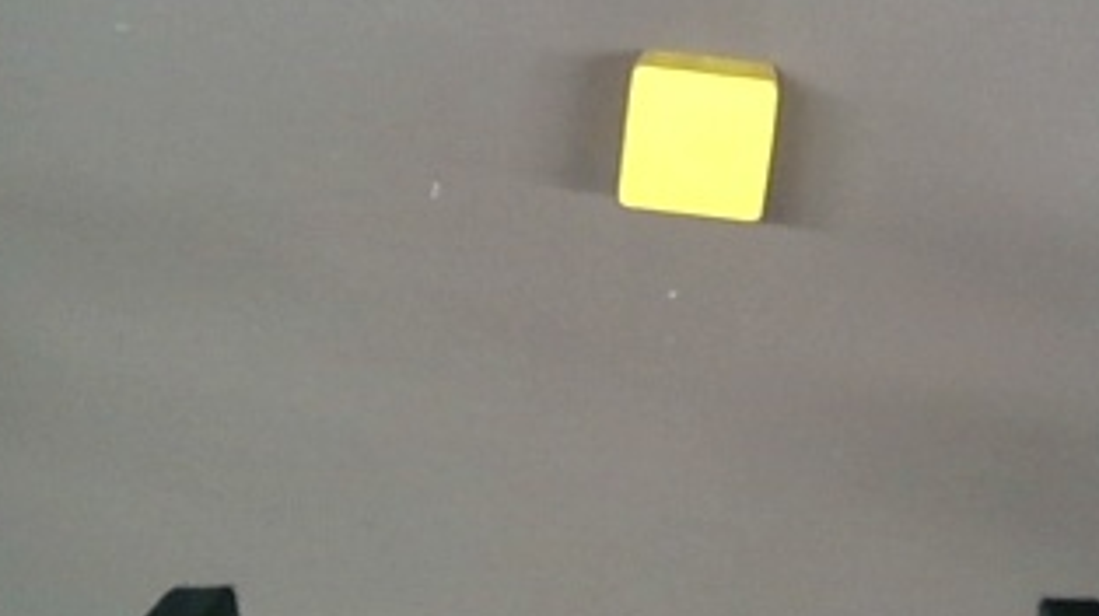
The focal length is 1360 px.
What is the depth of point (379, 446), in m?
0.53
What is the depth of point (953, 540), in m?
0.54
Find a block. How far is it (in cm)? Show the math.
Pixel: (701, 141)
Edges: (691, 214), (708, 57)
Apparent size = sqrt((708 - 691)^2 + (214 - 57)^2) = 158 px
Real size ≈ 5.4 cm
Distance from the camera = focal length * real size / apparent size = 1360 * 5.4 / 158 = 46.5 cm
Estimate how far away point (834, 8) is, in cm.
50.0
